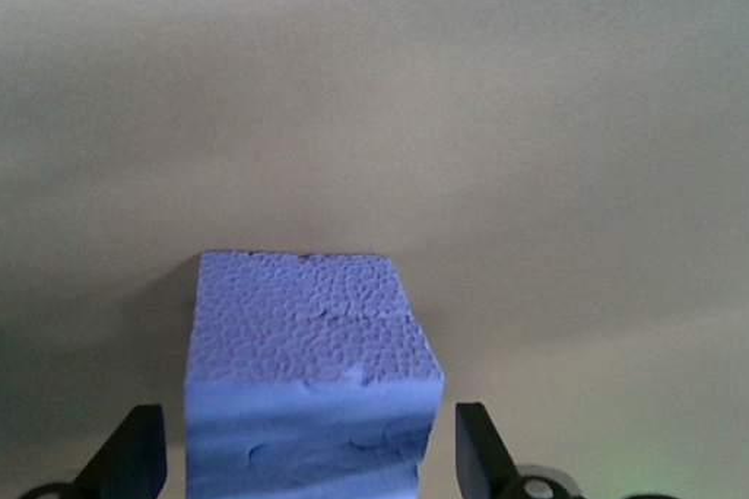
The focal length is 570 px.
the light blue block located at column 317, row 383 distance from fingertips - 0.046 metres.
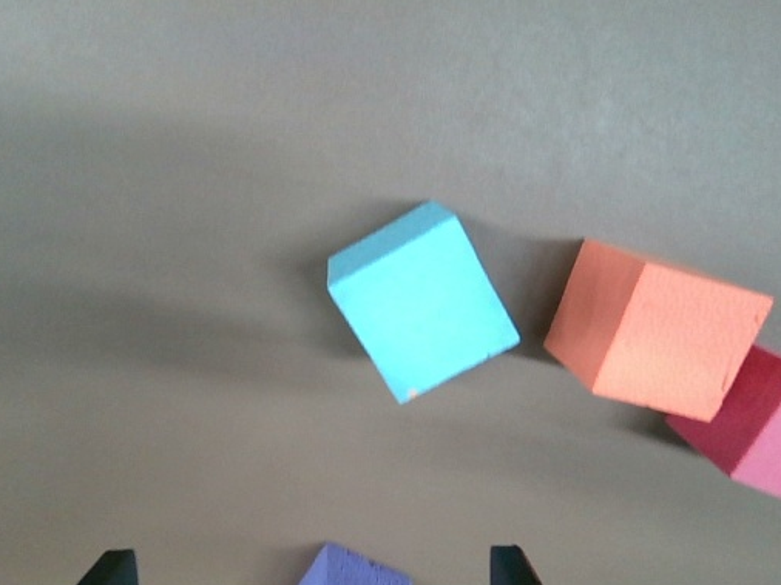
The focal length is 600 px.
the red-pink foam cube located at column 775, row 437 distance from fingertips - 0.227 metres.
